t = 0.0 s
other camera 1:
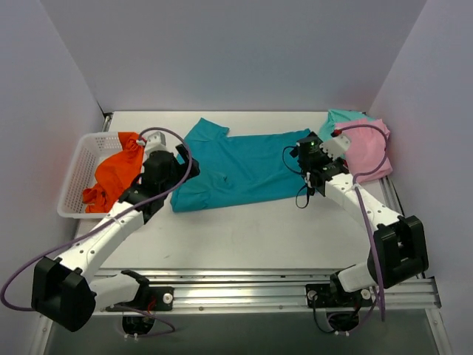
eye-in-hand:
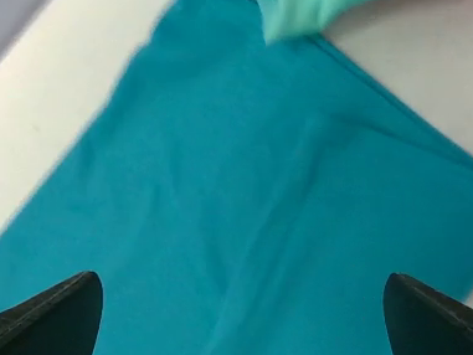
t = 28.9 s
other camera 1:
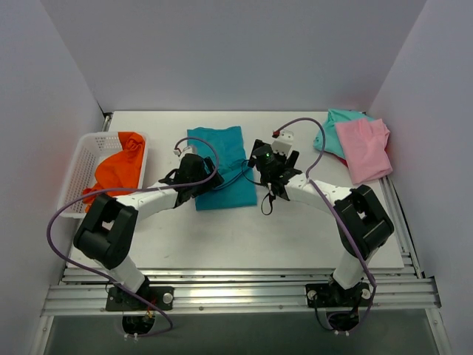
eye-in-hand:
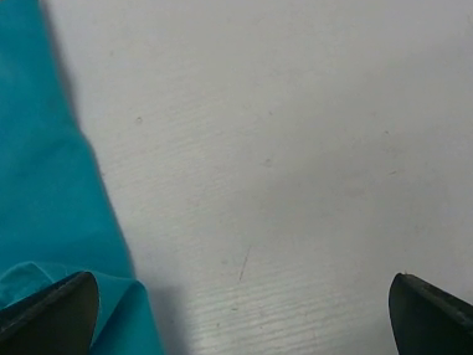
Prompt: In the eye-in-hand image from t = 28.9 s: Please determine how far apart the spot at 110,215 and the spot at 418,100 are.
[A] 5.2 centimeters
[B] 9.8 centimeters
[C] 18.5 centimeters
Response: C

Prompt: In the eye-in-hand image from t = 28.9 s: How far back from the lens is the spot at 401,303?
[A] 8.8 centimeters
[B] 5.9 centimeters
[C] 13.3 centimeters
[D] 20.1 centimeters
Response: C

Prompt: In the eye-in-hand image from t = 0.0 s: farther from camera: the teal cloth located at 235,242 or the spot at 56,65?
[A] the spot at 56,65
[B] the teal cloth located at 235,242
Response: A

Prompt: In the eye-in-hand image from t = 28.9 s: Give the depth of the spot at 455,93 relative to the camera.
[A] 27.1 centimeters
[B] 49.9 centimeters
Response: A

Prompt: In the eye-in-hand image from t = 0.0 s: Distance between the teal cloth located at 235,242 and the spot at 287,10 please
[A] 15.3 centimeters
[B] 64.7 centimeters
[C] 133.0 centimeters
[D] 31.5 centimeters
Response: A

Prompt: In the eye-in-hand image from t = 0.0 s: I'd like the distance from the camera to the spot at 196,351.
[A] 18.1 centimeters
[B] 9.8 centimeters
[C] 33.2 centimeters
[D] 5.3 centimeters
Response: C

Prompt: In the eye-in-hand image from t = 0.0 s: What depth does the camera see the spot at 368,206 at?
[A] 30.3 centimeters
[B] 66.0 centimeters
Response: A

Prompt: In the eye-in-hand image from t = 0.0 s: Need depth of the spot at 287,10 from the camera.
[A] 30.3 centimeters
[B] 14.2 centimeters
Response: A

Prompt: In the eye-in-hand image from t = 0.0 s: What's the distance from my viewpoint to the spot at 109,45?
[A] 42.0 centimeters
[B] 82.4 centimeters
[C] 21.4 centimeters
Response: A

